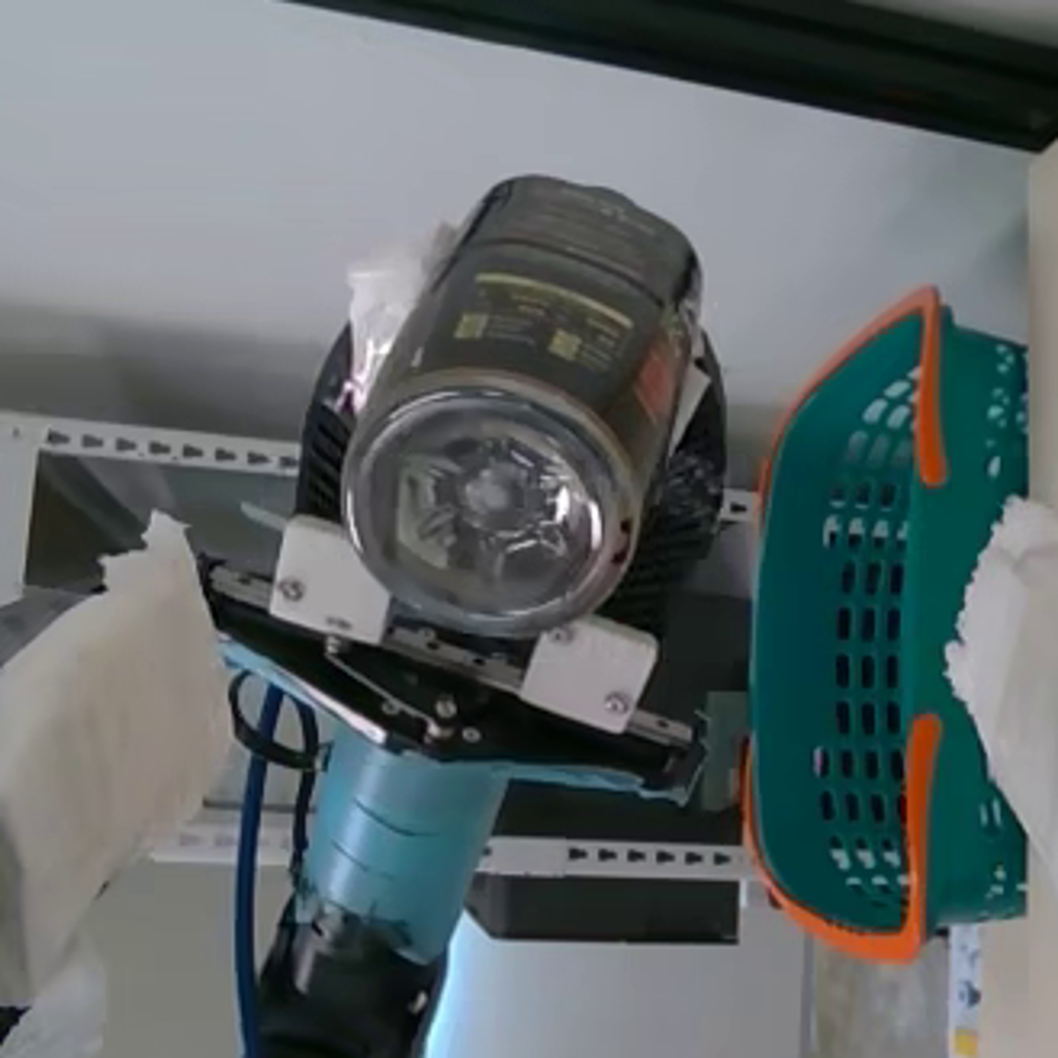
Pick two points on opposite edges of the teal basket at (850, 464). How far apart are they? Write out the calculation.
Actual span ~ 38.3 cm
Opposite edges: (883, 956), (888, 313)
Apparent span = sqrt((888 - 883)**2 + (956 - 313)**2) = 643 px
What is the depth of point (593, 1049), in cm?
266.7
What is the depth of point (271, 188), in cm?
91.5
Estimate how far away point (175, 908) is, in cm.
242.1
